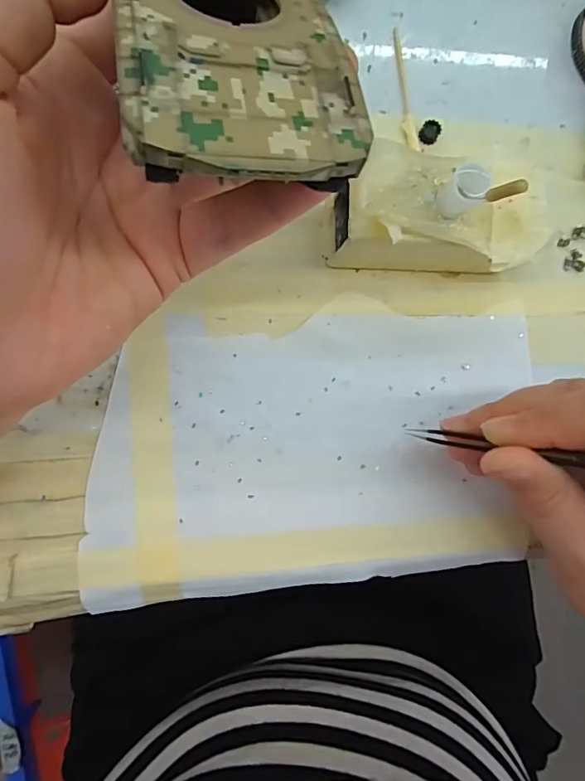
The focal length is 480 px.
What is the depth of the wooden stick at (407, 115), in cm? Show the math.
Edge pixels: (394, 28), (416, 151)
True size ≈ 5.5 cm
Size in the image = √((416 − 394)² + (151 − 28)²) = 125 px
Depth = focal length × true size / size in the image = 480 × 5.5 / 125 = 21.1 cm
